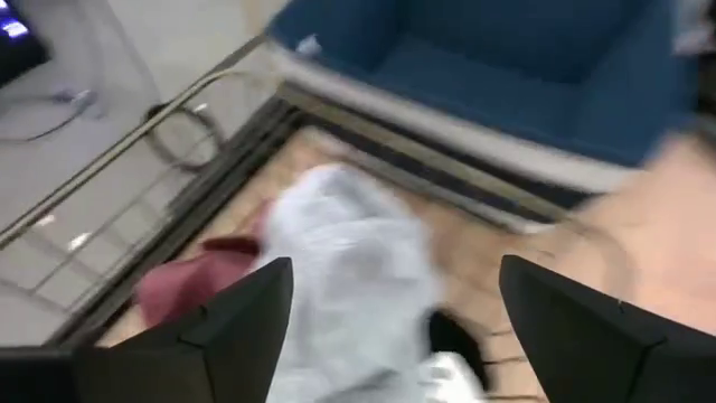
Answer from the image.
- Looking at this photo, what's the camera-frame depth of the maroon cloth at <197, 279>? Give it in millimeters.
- Estimated at 185 millimeters.
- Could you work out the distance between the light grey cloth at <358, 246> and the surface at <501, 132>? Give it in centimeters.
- Close to 11.9 centimeters.
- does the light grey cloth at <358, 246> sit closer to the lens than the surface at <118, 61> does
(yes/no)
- yes
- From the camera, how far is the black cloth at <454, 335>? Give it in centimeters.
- I'd say 27.0 centimeters.
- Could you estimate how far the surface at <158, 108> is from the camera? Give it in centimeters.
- I'd estimate 134.6 centimeters.
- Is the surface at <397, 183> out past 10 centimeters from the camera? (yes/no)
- yes
